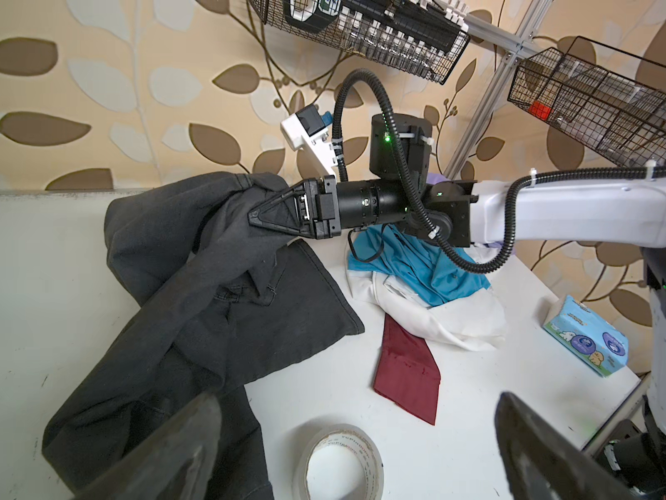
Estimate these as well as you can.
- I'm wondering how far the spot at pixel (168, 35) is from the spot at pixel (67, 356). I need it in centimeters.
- ~45.0 centimeters
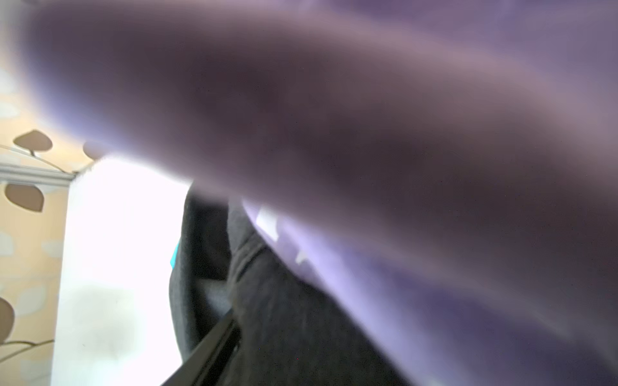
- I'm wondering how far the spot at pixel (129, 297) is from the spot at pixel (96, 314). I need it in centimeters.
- ~11.7 centimeters
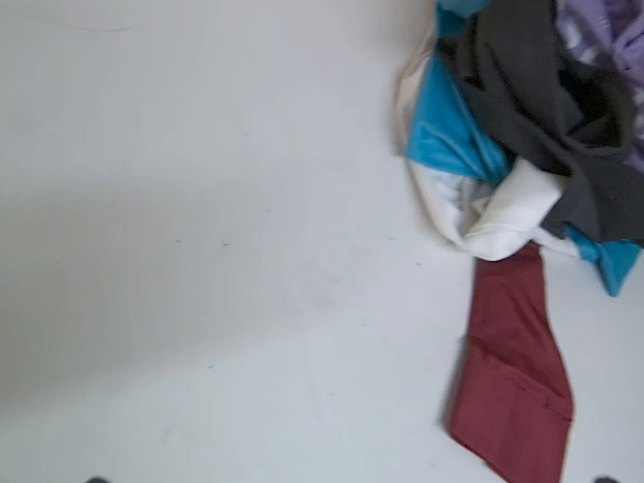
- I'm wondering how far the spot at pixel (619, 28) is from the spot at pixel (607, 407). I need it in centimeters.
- ~32.3 centimeters
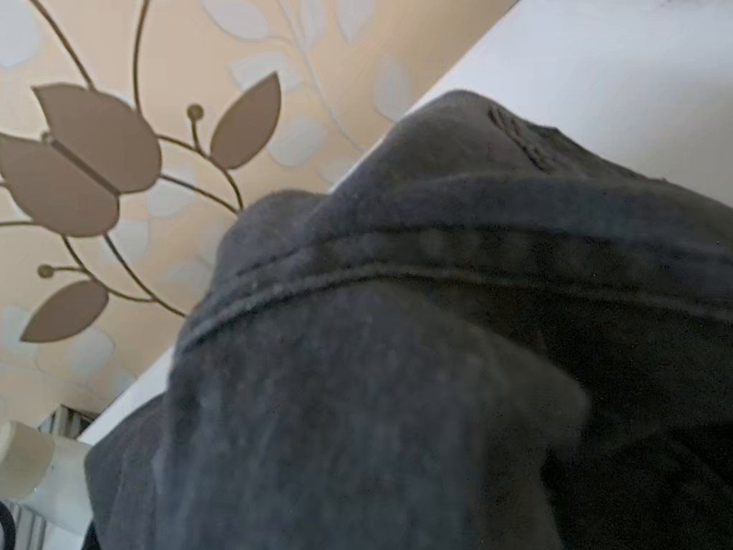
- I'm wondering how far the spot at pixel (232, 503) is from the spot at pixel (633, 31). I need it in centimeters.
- ~40.8 centimeters
